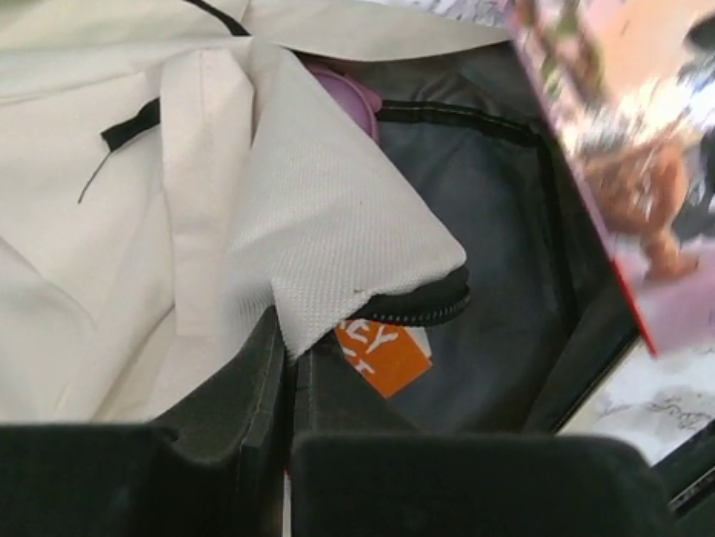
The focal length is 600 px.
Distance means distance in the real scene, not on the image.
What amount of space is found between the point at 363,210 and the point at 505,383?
0.254 m

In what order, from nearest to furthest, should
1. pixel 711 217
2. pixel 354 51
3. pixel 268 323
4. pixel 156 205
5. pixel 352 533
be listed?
pixel 352 533 < pixel 268 323 < pixel 711 217 < pixel 156 205 < pixel 354 51

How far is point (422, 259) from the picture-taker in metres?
0.138

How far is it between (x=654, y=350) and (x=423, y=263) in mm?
155

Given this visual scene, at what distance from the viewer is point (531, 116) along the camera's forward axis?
369 mm

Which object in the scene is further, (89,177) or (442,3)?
(442,3)

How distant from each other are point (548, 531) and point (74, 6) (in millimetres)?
377

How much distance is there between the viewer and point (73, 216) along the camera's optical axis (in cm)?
29.3

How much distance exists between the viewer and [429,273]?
136 millimetres

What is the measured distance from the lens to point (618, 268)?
24.1 centimetres

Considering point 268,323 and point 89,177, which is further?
point 89,177

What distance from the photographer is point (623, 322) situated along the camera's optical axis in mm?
383

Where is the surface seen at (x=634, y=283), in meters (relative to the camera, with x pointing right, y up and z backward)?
(0.108, -0.006, -0.241)

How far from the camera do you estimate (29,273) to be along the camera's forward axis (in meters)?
0.295

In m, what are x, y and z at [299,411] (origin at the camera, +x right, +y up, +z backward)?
(-0.008, -0.020, -0.085)

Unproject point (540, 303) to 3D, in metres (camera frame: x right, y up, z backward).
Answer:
(0.113, -0.022, -0.380)

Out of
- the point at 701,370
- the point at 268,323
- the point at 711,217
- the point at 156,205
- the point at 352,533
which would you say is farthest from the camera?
the point at 701,370

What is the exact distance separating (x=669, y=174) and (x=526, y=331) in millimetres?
169

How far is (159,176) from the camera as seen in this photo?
0.930ft

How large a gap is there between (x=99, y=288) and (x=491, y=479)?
0.951 feet

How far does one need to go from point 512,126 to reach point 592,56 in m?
0.156

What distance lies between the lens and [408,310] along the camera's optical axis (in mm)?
134

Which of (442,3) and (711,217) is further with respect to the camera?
(442,3)
